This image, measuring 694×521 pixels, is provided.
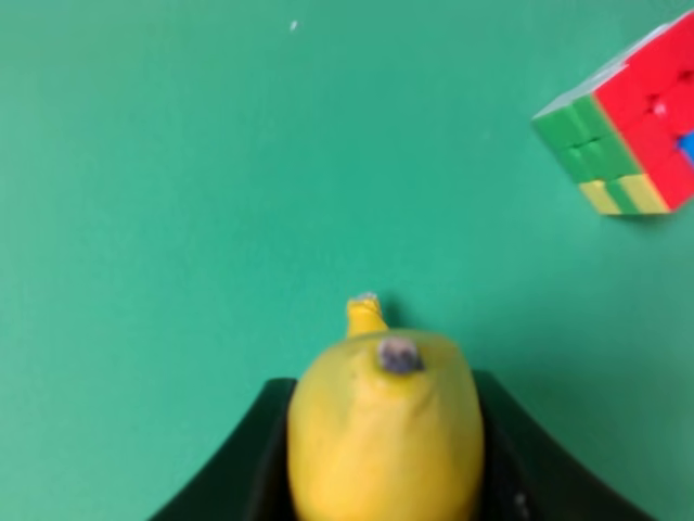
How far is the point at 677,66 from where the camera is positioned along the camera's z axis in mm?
218

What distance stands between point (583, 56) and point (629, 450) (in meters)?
0.155

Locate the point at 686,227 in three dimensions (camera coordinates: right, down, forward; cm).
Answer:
(13.6, -1.1, 26.6)

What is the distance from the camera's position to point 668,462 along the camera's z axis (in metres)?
0.257

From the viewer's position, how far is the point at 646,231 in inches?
10.43

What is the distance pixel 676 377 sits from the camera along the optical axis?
0.856 feet

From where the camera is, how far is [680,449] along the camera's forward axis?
25.8 centimetres

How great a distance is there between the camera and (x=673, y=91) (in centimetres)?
21.9

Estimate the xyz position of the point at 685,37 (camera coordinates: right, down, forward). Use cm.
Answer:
(11.1, -7.1, 21.7)

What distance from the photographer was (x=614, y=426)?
0.844 feet

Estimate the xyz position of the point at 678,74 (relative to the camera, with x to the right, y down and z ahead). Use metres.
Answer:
(0.109, -0.059, 0.218)

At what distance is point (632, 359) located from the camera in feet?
0.854

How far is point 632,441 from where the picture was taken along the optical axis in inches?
10.11
